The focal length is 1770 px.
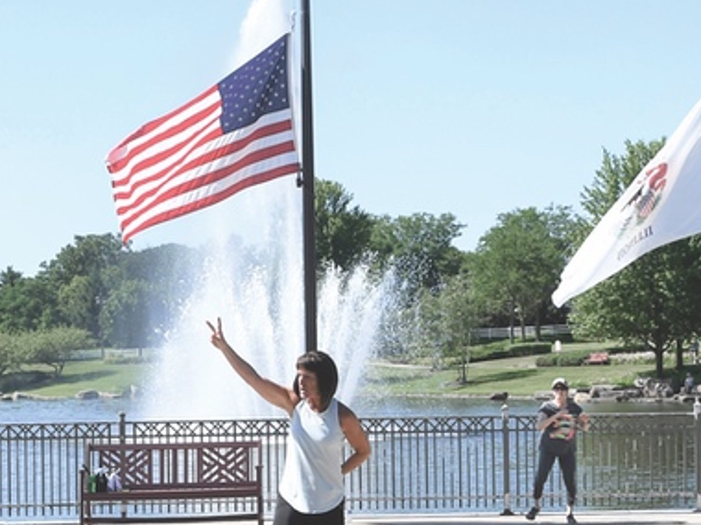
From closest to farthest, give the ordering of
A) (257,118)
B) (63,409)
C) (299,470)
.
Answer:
1. (299,470)
2. (257,118)
3. (63,409)

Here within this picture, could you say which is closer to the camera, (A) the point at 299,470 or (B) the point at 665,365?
(A) the point at 299,470

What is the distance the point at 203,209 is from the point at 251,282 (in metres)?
19.3

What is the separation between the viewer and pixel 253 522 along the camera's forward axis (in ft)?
64.4

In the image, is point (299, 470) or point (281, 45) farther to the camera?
point (281, 45)

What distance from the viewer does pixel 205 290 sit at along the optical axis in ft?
132

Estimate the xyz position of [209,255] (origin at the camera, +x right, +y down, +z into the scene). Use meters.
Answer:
(-3.00, -0.16, 37.44)

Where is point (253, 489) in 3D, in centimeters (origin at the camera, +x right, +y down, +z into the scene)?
(-104, 241, 1895)

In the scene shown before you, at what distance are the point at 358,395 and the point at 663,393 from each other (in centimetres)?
1384

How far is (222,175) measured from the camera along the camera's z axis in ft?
60.9

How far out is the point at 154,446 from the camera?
61.6ft

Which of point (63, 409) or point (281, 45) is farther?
point (63, 409)

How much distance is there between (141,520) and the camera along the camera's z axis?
19115 mm

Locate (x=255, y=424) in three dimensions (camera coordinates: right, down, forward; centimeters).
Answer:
(-111, 188, 2058)

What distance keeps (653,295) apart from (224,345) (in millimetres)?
65236

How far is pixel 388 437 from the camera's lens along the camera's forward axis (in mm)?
21214

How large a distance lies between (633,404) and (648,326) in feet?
44.2

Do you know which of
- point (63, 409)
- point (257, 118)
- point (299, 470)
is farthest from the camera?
point (63, 409)

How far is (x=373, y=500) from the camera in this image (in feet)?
70.4

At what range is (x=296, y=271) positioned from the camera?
3307 centimetres

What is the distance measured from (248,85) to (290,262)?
1494 centimetres

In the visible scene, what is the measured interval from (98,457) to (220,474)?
1.35 meters

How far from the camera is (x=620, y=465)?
115ft
